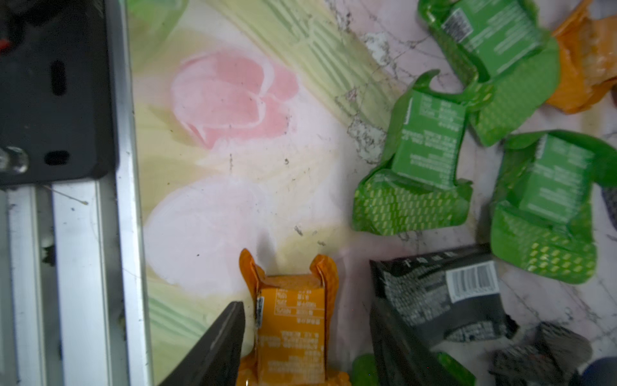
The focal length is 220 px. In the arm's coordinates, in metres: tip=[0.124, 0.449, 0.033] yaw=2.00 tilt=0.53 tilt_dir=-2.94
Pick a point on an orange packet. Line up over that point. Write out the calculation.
Orange packet: at (290, 327)
Spot straight below the gripper: (306, 310)
Error right in the picture ≈ -0.007 m
Error up in the picture ≈ -0.008 m
Picture right, in the arm's axes = (cos(yaw), sin(yaw)) = (cos(2.00), sin(2.00)) = (-0.416, 0.909)
Picture up, in the arm's axes = (-sin(yaw), cos(yaw)) = (-0.909, -0.416)
Move = error right * picture right + error up * picture up = -0.007 * (-0.416, 0.909) + (-0.008) * (-0.909, -0.416) = (0.010, -0.003) m
New position = tip + move = (0.124, 0.449) + (0.010, -0.003) = (0.134, 0.446) m
Distance to move = sqrt(0.010^2 + (-0.003)^2) = 0.010 m
Lined up before the move (within 0.02 m)? 0.010 < 0.02, so yes
